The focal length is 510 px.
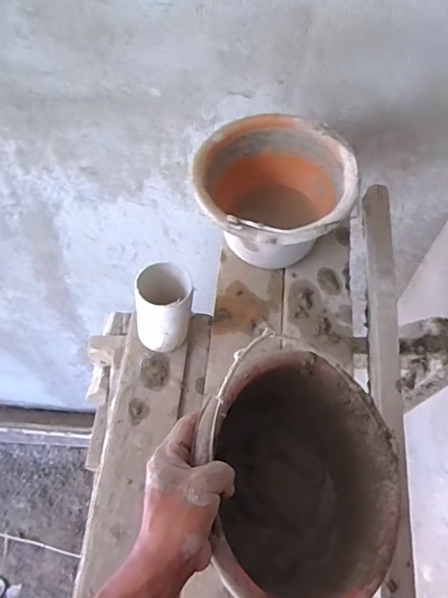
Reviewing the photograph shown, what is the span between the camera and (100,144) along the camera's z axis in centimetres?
112.5

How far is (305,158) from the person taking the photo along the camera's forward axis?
894 mm

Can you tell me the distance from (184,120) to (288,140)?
0.257 m

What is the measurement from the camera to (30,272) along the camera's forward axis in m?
1.638

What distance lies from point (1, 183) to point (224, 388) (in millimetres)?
1077

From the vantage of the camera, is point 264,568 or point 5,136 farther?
point 5,136

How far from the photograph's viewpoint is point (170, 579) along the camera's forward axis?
1.216 feet

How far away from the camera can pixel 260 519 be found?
1.818 ft

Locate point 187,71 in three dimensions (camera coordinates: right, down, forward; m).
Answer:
(-0.065, -0.413, 0.945)

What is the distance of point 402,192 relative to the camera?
1.160 metres

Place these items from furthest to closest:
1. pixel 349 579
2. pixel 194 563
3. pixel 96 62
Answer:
pixel 96 62 > pixel 349 579 > pixel 194 563

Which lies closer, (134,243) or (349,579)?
(349,579)

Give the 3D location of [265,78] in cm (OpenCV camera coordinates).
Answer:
(7.6, -40.0, 93.5)

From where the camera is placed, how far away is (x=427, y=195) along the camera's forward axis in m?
1.171

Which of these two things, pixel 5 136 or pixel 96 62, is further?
pixel 5 136

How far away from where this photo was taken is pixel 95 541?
0.671 m

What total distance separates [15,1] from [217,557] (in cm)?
91.6

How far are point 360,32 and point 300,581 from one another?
0.815 meters

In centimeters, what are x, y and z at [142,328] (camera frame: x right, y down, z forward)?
(-12.2, 4.6, 76.9)

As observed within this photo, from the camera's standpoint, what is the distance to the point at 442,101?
92.8 centimetres

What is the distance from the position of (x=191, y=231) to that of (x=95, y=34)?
0.545 metres

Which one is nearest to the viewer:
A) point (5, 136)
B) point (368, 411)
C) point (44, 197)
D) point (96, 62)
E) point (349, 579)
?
point (349, 579)

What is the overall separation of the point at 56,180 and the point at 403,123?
0.794m
